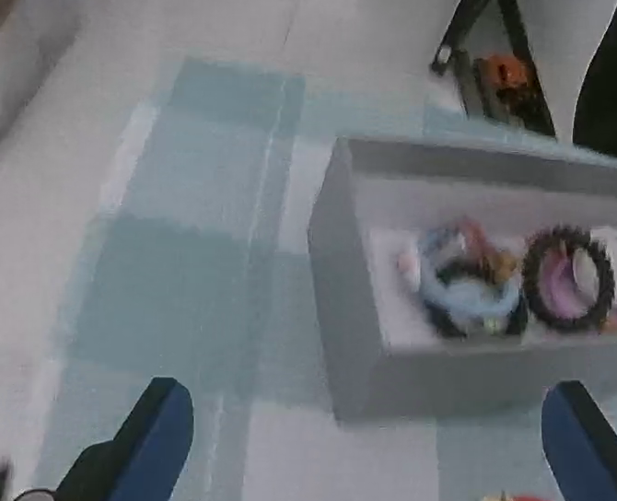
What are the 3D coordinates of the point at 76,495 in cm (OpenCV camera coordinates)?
(-3.6, 3.7, 7.6)

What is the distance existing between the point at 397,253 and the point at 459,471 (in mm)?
104

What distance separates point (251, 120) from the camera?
0.984 ft

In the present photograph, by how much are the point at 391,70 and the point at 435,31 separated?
236 mm

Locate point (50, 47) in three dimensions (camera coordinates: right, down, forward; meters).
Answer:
(-0.457, -0.349, 0.873)

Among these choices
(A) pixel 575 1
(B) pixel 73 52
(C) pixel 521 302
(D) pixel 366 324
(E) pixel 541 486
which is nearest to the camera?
(D) pixel 366 324

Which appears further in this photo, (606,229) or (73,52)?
(73,52)

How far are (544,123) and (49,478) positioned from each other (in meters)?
1.095

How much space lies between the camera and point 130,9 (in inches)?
41.30

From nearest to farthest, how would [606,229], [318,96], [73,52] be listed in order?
[606,229] < [318,96] < [73,52]

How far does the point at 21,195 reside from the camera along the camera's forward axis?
2.411 ft

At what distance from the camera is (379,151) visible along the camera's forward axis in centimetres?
22.6

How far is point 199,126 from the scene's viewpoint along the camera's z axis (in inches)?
11.33

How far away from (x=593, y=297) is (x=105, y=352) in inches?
9.11

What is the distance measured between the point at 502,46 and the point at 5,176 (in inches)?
44.09

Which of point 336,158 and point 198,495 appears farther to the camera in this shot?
point 336,158

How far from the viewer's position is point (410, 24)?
1227mm

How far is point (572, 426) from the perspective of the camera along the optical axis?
93 millimetres

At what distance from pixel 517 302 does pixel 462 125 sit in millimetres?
145

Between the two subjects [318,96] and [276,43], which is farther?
[276,43]

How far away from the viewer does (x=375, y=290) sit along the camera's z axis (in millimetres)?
174

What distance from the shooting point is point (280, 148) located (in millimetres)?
292

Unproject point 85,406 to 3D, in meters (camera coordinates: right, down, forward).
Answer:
(-0.082, 0.056, 0.191)
